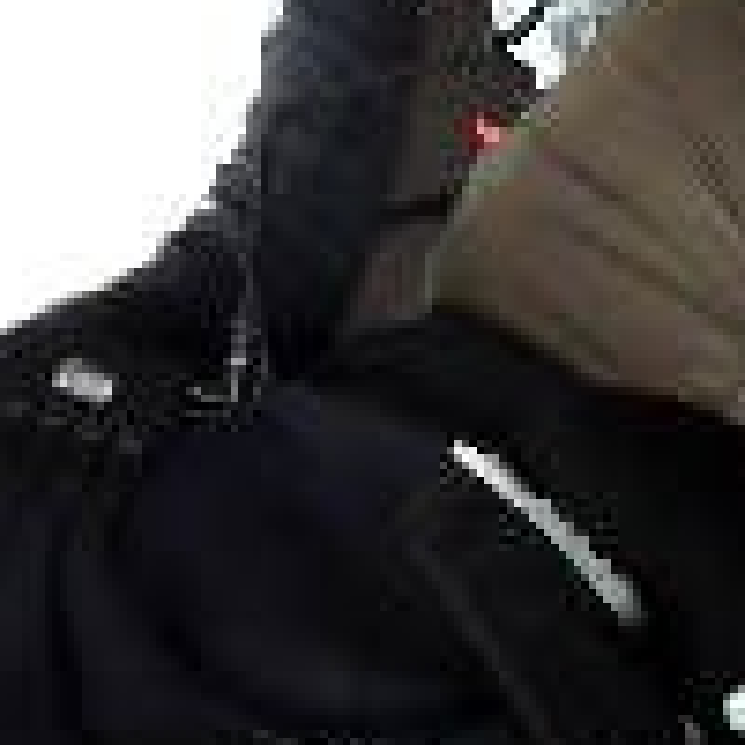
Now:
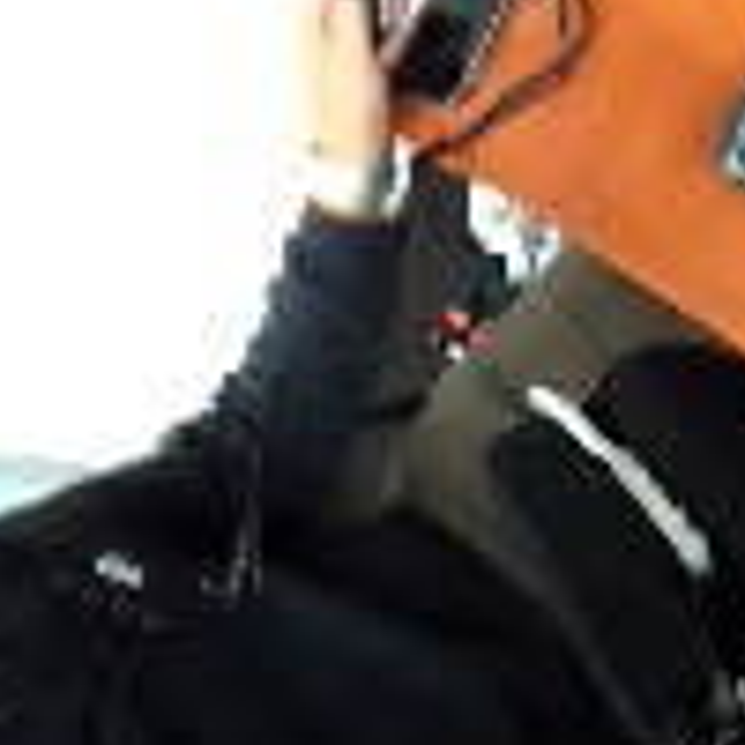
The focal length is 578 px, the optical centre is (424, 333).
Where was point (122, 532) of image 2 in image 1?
[89, 338]
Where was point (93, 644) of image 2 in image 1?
[54, 482]
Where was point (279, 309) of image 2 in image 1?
[279, 62]
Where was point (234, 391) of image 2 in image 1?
[229, 178]
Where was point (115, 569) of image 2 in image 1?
[78, 382]
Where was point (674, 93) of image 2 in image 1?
out of view
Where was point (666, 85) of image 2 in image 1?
out of view
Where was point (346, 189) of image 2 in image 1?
out of view
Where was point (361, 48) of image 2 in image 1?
out of view
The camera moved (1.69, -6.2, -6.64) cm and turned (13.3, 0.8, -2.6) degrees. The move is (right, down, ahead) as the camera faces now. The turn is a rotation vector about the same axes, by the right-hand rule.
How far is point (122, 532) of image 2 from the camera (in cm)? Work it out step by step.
In image 1: (89, 338)
Lens distortion: too large to triangulate
Estimated depth ≈ 30.7 cm
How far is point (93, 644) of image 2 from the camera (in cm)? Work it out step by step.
In image 1: (54, 482)
Lens distortion: too large to triangulate
Estimated depth ≈ 24.5 cm
